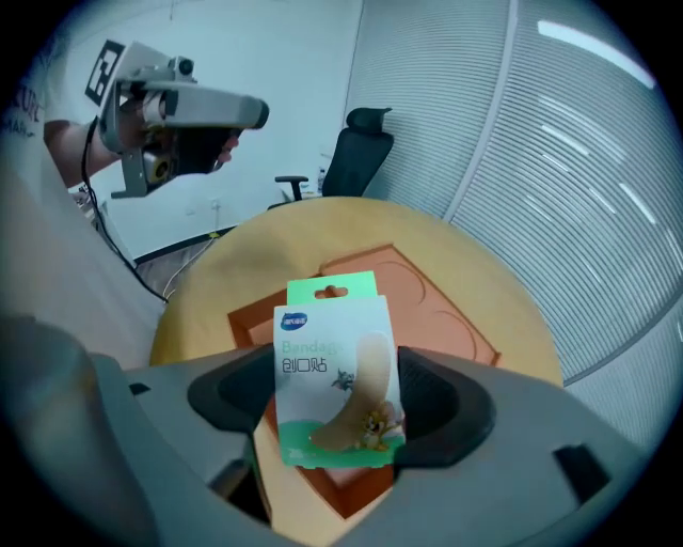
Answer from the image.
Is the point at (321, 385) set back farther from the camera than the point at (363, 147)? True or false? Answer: False.
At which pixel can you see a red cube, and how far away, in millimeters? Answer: Not in view.
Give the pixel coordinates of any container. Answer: (427, 306)
